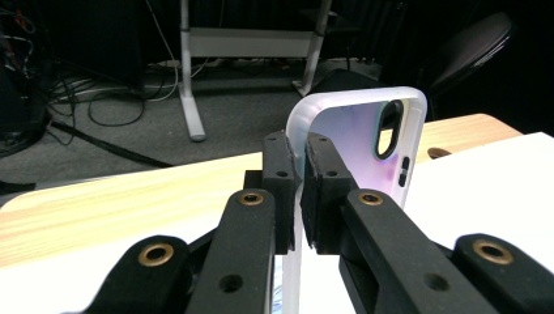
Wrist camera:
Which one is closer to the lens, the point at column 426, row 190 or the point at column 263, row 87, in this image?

The point at column 426, row 190 is closest.

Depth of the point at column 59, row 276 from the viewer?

Maybe 20.5 centimetres.

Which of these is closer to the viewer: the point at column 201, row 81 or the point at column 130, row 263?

The point at column 130, row 263 is nearer.

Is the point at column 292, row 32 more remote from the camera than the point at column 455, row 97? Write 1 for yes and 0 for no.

1

